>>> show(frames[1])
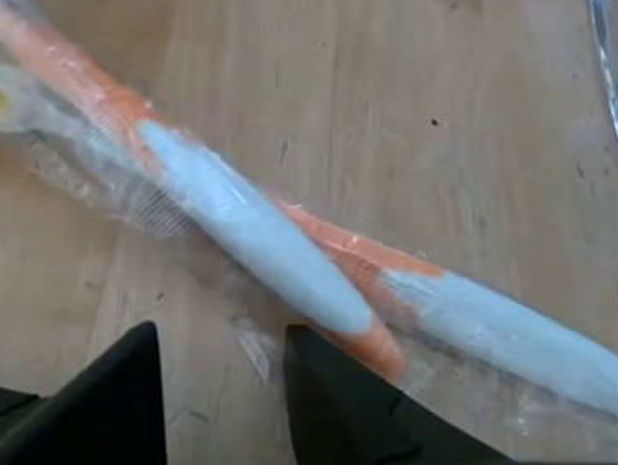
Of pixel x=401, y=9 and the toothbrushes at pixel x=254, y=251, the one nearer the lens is the toothbrushes at pixel x=254, y=251.
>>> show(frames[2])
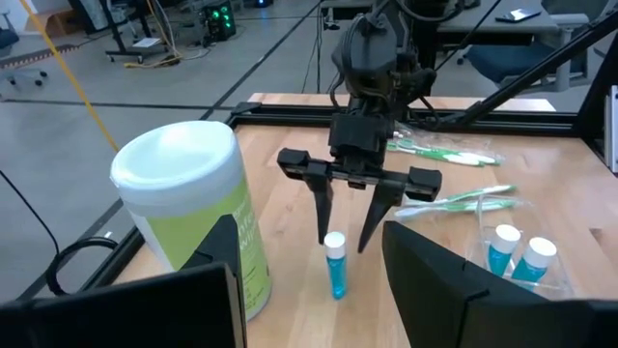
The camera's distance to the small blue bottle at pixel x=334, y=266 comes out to 34.1 centimetres.
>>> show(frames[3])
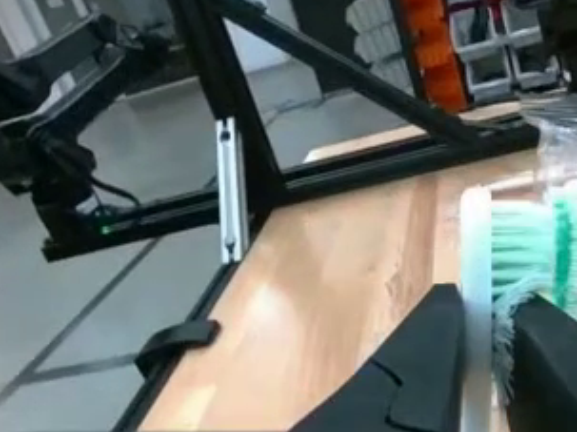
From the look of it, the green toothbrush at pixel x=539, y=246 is 9.3 centimetres from the camera.
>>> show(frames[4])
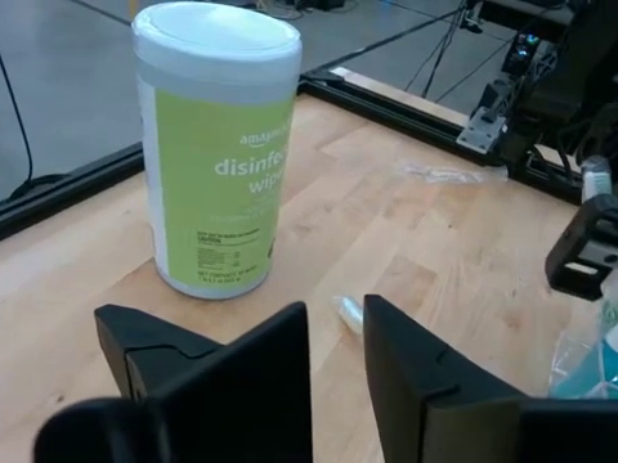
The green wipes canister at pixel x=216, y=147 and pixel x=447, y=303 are 27.9 centimetres apart.
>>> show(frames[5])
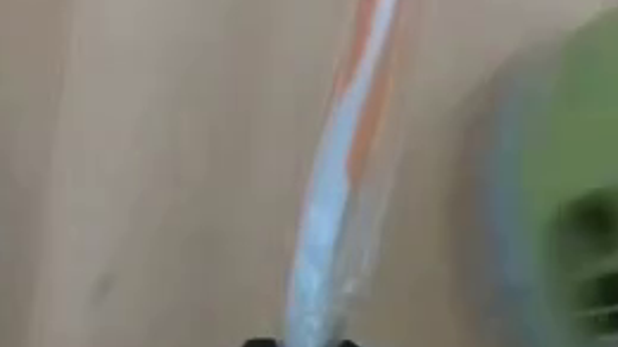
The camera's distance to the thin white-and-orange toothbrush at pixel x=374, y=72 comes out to 16.8 centimetres.
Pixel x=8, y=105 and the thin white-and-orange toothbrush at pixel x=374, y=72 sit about 7.7 centimetres from each other.
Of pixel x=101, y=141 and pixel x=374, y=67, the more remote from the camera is pixel x=374, y=67.
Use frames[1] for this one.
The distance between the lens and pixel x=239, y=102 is 13.2 centimetres.
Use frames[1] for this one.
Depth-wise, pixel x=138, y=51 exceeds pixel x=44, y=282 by 3.4 centimetres.
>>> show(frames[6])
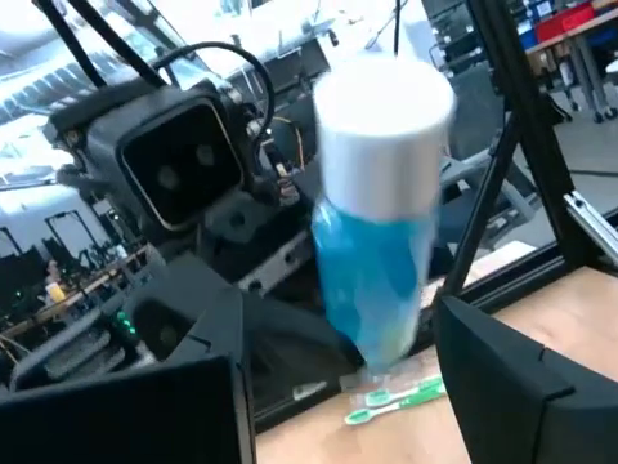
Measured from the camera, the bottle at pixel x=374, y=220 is 8.3 centimetres away.
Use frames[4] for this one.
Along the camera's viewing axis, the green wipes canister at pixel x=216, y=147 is 27.1 centimetres out.
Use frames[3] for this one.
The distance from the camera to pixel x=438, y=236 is 48.6 centimetres.
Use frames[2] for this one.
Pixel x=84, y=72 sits 385.2 centimetres from the camera.
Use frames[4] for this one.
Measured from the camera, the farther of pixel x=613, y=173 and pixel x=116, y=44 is pixel x=116, y=44.
